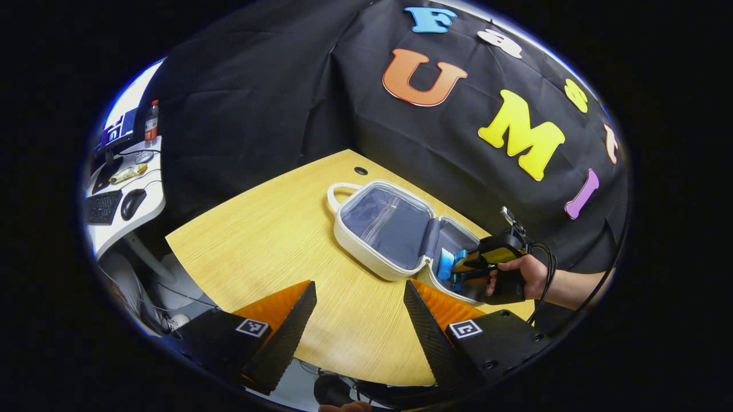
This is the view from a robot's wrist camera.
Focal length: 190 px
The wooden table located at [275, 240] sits 294 mm from the camera.
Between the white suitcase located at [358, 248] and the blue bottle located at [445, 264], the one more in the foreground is the white suitcase.
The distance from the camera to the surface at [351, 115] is 661 mm.
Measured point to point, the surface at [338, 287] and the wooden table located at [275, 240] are 147 mm apart.
